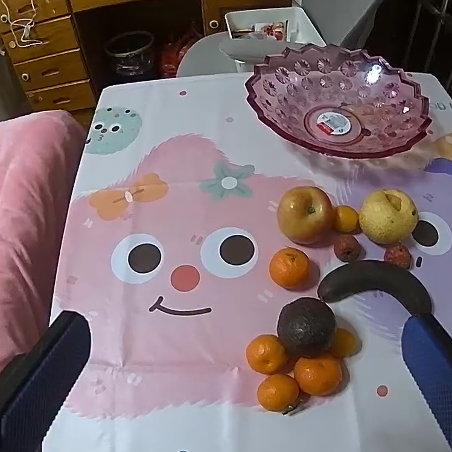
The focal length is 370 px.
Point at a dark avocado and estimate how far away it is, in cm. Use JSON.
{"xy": [305, 322], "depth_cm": 32.1}
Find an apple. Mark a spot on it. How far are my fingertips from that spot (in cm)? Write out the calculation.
Where the fingertips would meet: at (241, 307), depth ~ 13.1 cm
Apple: at (305, 213), depth ~ 40.4 cm
Ahead = object depth - fingertip depth = 40.4 - 13.1 = 27.3 cm
Right of the fingertips ~ 7.0 cm
Down from the fingertips ~ -3.1 cm
Total distance = sqrt(ahead**2 + right**2 + down**2) = sqrt(27.3**2 + 7.0**2 + (-3.1)**2) = 28.4 cm
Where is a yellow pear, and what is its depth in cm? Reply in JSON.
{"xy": [386, 216], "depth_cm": 39.1}
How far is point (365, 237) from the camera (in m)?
0.441
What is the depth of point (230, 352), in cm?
36.5
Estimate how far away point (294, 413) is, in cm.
32.5
